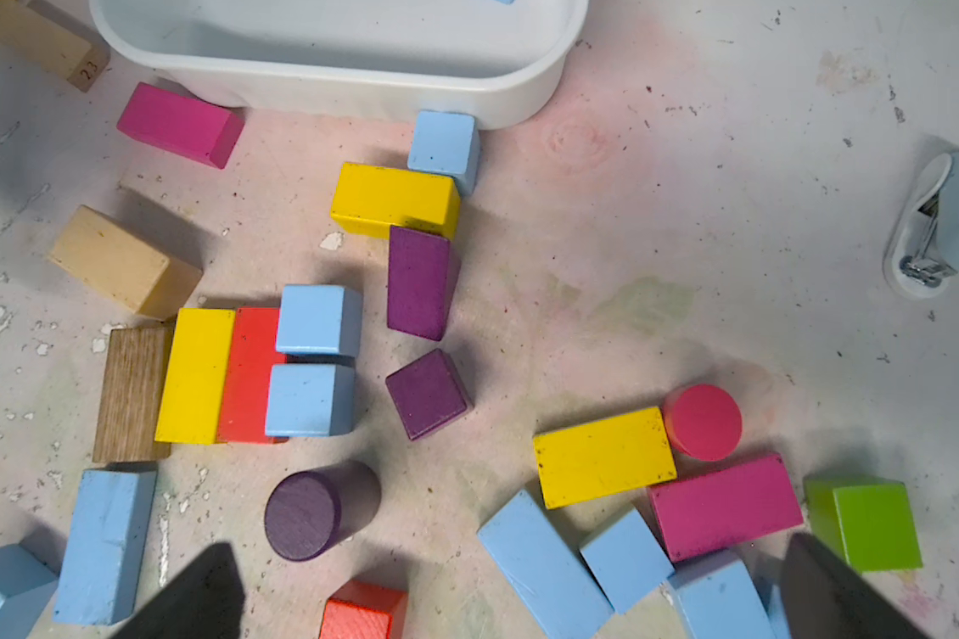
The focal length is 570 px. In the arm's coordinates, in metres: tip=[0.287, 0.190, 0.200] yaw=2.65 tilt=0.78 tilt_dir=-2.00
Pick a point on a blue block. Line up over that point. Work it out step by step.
Blue block: pixel (530, 553)
Spot straight below the gripper: (525, 483)
Error right in the picture ≈ 0.003 m
Error up in the picture ≈ -0.026 m
Picture right, in the arm's axes = (cos(yaw), sin(yaw)) = (cos(2.65), sin(2.65)) = (-0.882, 0.472)
Picture up, in the arm's axes = (-sin(yaw), cos(yaw)) = (-0.472, -0.882)
Move = error right · picture right + error up · picture up = 0.003 · (-0.882, 0.472) + (-0.026) · (-0.472, -0.882) = (0.010, 0.024) m
New position = tip + move = (0.287, 0.190) + (0.010, 0.024) = (0.297, 0.214) m
Length of the move = √(0.010² + 0.024²) = 0.026 m
Lined up before the move (within 0.02 m)? 0.026 ≥ 0.02, so no
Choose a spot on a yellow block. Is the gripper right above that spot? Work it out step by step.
Yellow block: pixel (599, 458)
Spot straight below the gripper: (525, 483)
Error right in the picture ≈ 0.034 m
Error up in the picture ≈ 0.011 m
Picture right, in the arm's axes = (cos(yaw), sin(yaw)) = (cos(2.65), sin(2.65)) = (-0.882, 0.472)
Picture up, in the arm's axes = (-sin(yaw), cos(yaw)) = (-0.472, -0.882)
Move = error right · picture right + error up · picture up = 0.034 · (-0.882, 0.472) + 0.011 · (-0.472, -0.882) = (-0.035, 0.006) m
New position = tip + move = (0.287, 0.190) + (-0.035, 0.006) = (0.252, 0.196) m
Length of the move = √((-0.035)² + 0.006²) = 0.036 m
Lined up (within 0.02 m)? 0.036 ≥ 0.02, so no
